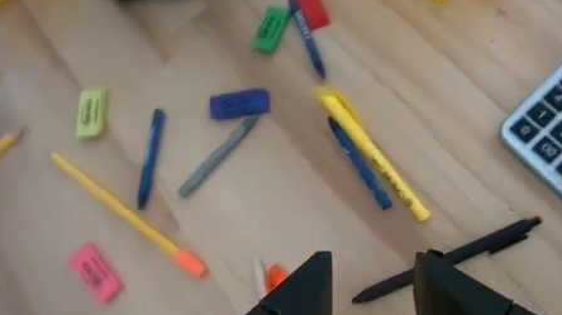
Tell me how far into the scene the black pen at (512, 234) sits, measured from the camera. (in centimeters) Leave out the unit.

29.1

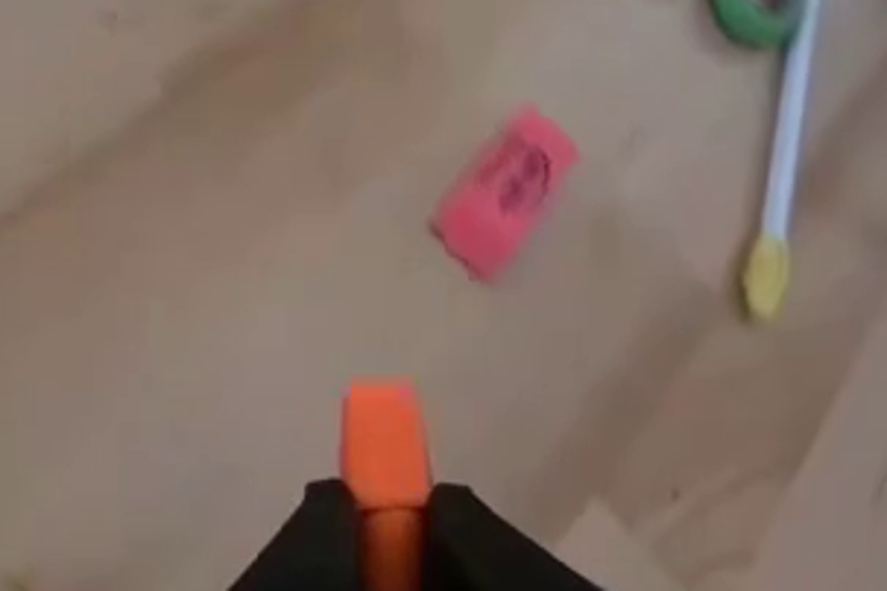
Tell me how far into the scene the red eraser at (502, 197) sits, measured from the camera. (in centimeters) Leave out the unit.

24.2

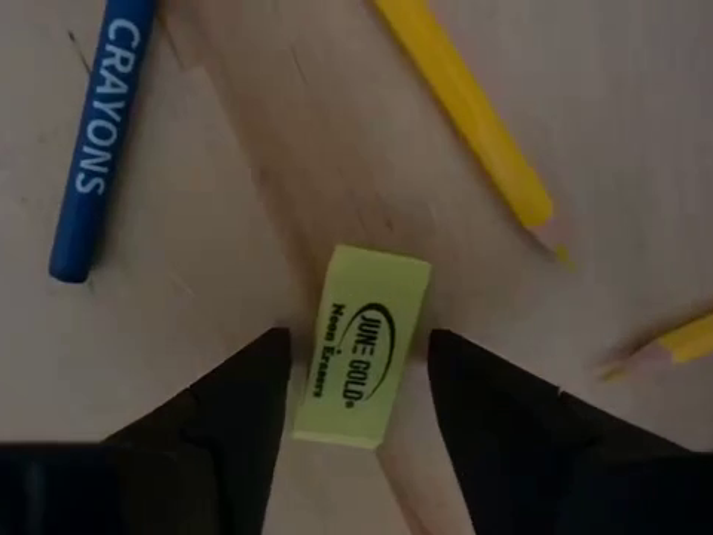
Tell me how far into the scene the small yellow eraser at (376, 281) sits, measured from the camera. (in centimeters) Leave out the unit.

9.7

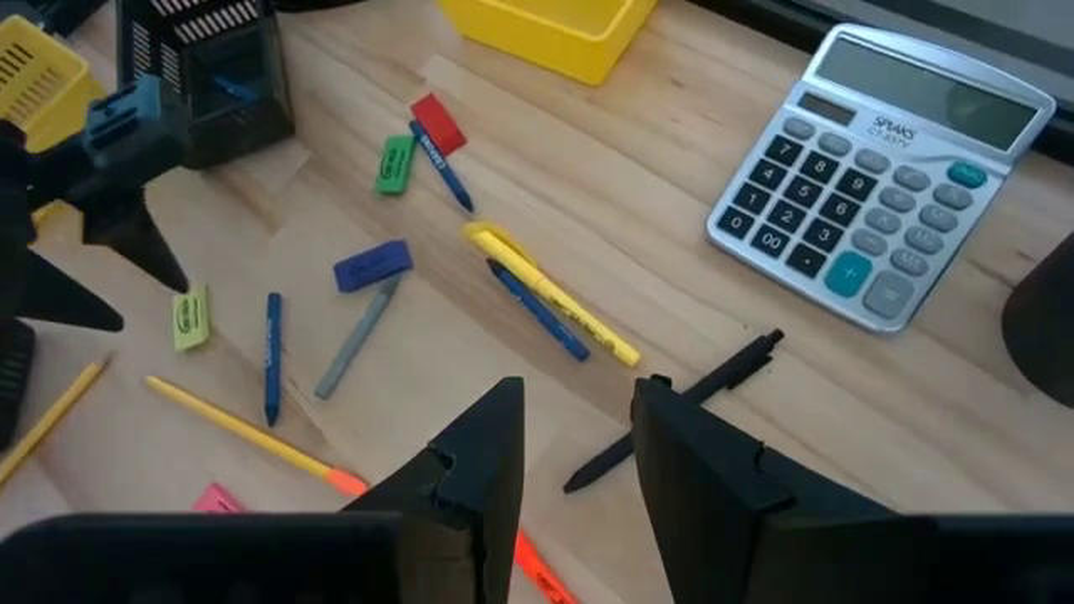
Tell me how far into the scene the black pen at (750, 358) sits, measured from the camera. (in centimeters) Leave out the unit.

29.5

